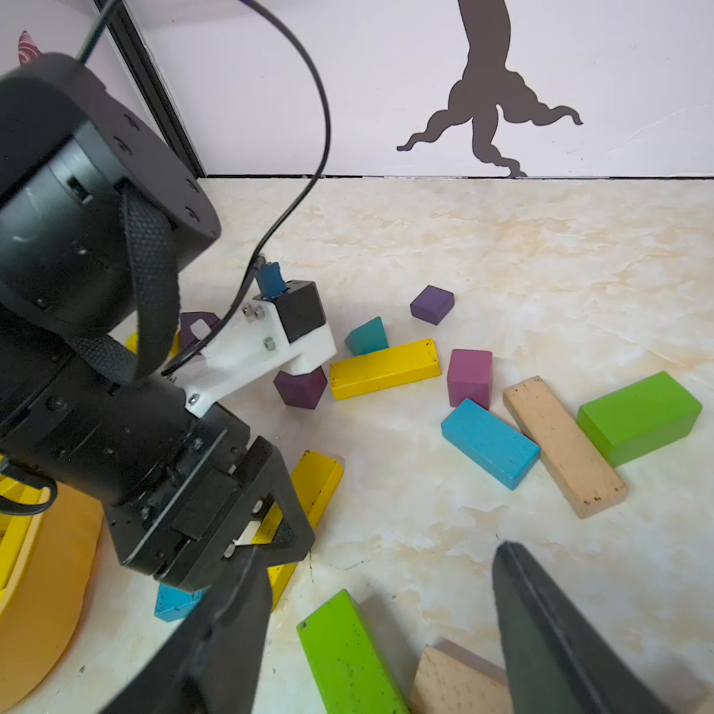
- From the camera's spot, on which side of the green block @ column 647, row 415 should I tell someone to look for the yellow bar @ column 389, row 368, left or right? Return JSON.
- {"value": "left"}
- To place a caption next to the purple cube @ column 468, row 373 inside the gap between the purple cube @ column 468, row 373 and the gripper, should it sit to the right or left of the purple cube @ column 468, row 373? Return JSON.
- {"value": "left"}
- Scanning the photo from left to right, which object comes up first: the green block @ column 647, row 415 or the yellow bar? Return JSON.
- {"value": "the yellow bar"}
